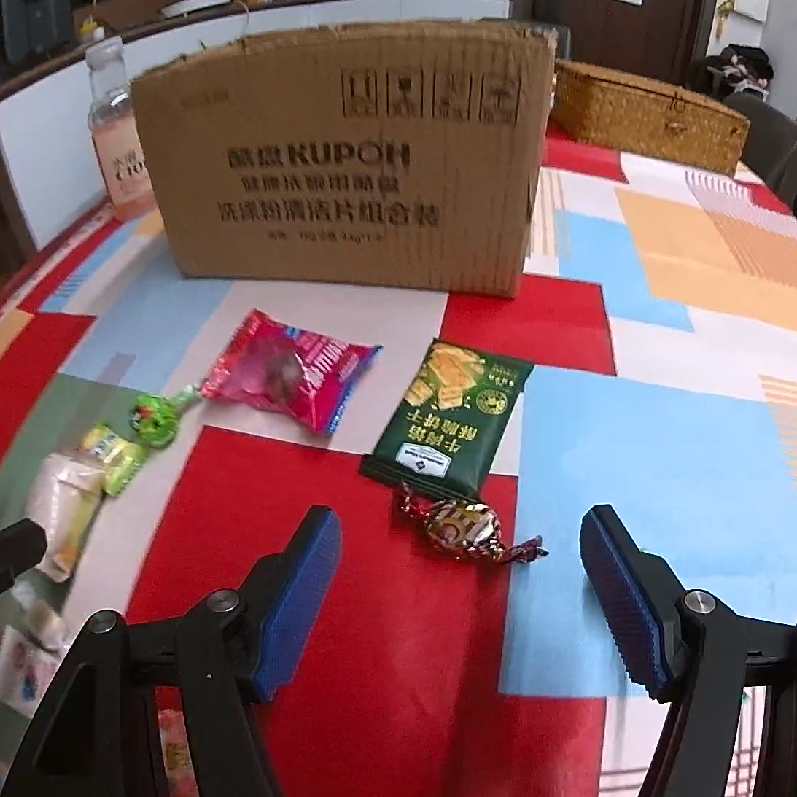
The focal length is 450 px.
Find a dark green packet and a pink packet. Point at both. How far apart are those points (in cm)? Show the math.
Dark green packet: pixel (440, 442), depth ~ 18.1 cm
Pink packet: pixel (273, 366), depth ~ 19.1 cm
Offset in the image plane ~ 8.2 cm
Depth offset = 19.1 - 18.1 = 1.0 cm
Distance = sqrt(offset in the image plane**2 + depth offset**2) = sqrt(8.2**2 + 1.0**2) = 8.3 cm
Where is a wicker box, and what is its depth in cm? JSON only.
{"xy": [601, 106], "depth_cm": 44.3}
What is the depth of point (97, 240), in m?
0.318
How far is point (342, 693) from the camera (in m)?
0.124
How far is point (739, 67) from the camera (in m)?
1.354
